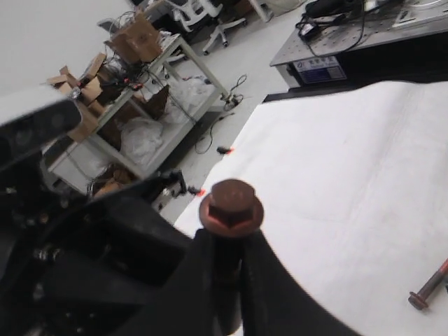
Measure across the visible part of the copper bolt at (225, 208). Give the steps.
Physical size ≈ 2.1 cm
Opposite edges: (199, 208), (262, 208)
Apparent size = 262 − 199 = 63 px
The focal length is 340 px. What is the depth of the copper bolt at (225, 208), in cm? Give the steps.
Distance from the camera = focal length × physical size / apparent size = 340 × 2.1 / 63 = 11.3 cm
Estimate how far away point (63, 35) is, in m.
3.766
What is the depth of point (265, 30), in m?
3.634
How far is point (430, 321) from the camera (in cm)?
35.7
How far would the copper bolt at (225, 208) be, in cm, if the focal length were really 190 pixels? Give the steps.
Distance from the camera = focal length × physical size / apparent size = 190 × 2.1 / 63 = 6.3 cm
